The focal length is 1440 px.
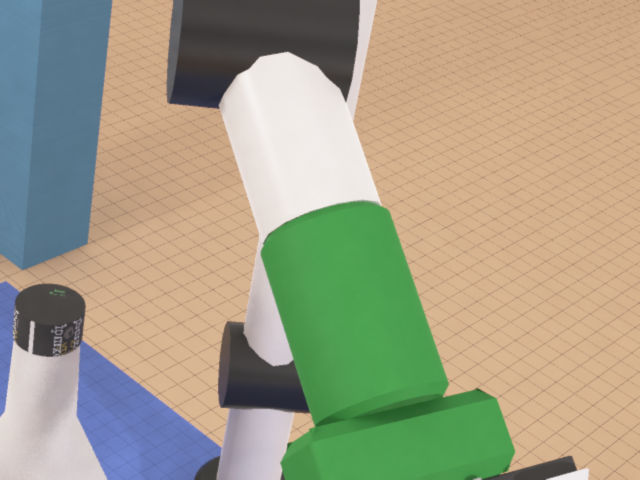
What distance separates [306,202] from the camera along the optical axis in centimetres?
44.6

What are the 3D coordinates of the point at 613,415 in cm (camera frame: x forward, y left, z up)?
(219.3, -44.6, -26.7)

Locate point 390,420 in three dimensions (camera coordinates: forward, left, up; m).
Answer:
(0.434, -0.021, -0.054)

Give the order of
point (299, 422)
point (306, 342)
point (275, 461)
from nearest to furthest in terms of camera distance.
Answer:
point (306, 342)
point (275, 461)
point (299, 422)

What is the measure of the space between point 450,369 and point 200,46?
1.798 metres

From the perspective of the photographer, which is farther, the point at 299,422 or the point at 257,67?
the point at 299,422

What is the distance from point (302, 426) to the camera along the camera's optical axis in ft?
6.713

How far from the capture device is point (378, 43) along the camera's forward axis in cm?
317.0

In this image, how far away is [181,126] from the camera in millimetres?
2708

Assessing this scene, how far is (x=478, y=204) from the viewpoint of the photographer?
8.715ft

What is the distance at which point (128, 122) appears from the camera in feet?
8.812

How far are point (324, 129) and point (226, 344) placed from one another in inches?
17.09

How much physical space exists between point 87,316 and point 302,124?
1760mm

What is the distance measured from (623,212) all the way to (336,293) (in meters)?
2.360

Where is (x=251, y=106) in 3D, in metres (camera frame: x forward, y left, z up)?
(0.458, 0.022, 0.042)

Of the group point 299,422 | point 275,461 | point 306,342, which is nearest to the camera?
point 306,342

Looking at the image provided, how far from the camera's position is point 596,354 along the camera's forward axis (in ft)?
7.612

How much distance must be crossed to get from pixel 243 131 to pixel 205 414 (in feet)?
5.254

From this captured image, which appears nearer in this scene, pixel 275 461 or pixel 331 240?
pixel 331 240

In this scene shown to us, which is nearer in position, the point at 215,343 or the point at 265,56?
the point at 265,56

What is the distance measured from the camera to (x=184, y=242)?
238.4 cm

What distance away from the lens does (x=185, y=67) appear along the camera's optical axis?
0.458 meters

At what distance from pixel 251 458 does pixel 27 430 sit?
0.278 metres
